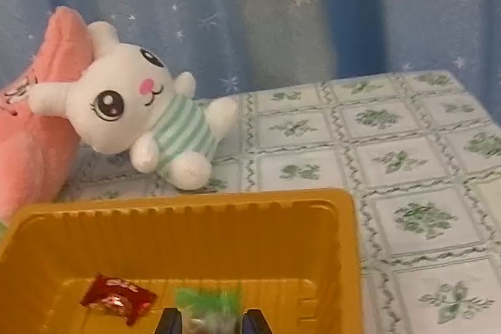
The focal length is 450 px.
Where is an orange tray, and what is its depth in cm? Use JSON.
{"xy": [345, 252], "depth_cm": 25.7}
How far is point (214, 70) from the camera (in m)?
0.68
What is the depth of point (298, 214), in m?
0.30
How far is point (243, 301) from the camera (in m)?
0.33
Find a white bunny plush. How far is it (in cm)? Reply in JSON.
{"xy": [140, 120], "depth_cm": 40.8}
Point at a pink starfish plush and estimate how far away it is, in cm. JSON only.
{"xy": [19, 155], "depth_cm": 38.0}
